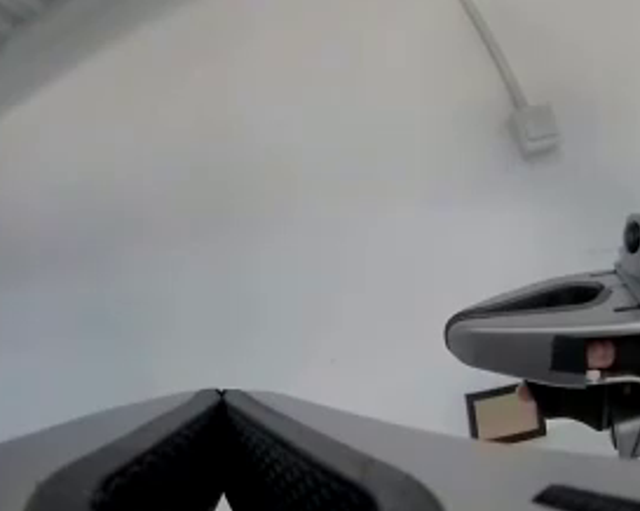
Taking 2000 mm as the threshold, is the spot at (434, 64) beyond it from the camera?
No
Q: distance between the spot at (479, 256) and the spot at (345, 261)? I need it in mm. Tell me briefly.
Somewhere around 266 mm.
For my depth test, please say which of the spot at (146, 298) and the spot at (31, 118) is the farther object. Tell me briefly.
My answer is the spot at (31, 118).
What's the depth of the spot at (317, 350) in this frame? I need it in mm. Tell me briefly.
Looks like 755 mm.
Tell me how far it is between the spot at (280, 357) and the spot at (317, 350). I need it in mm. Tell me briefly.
It's about 84 mm.
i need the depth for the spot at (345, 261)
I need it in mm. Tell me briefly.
About 757 mm from the camera.
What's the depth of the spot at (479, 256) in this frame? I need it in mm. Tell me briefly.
Its depth is about 712 mm.
